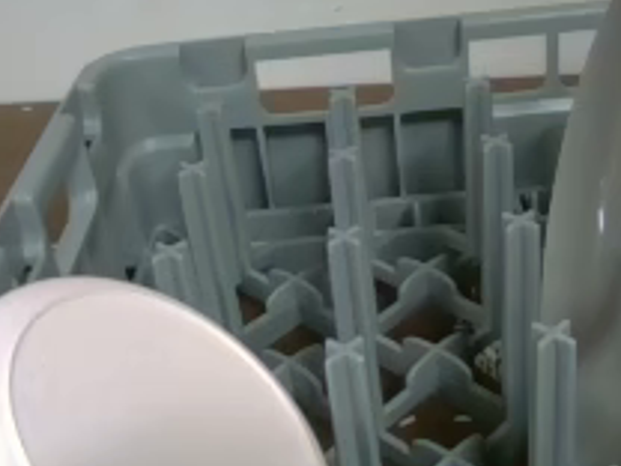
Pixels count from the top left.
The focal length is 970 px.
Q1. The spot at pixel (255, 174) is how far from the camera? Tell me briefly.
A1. The depth of the spot at pixel (255, 174) is 46.3cm.

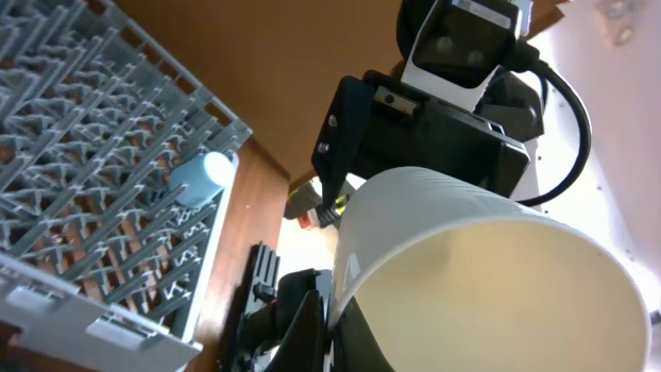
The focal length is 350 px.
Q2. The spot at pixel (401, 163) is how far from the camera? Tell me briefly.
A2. The depth of the spot at pixel (401, 163) is 23.4cm.

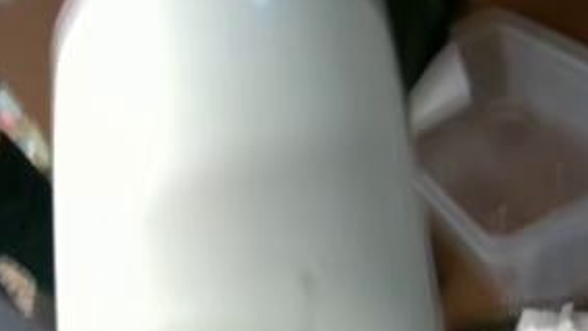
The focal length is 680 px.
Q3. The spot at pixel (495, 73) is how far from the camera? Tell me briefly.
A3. The depth of the spot at pixel (495, 73) is 79.9cm.

